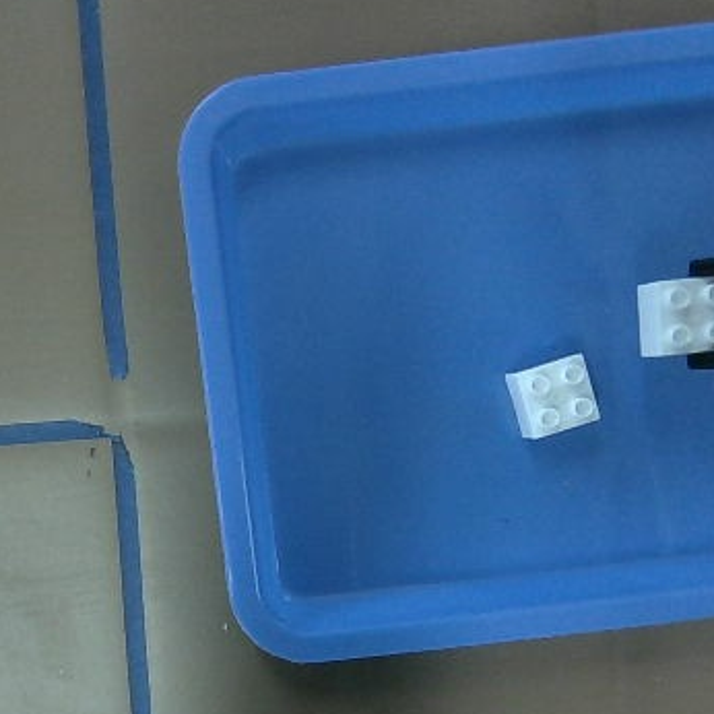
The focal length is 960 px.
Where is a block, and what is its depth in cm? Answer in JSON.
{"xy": [552, 393], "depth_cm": 44.4}
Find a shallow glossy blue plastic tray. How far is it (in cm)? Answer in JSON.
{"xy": [419, 228], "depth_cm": 45.7}
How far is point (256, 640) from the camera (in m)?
0.45
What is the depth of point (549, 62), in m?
0.42
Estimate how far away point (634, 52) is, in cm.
42.1
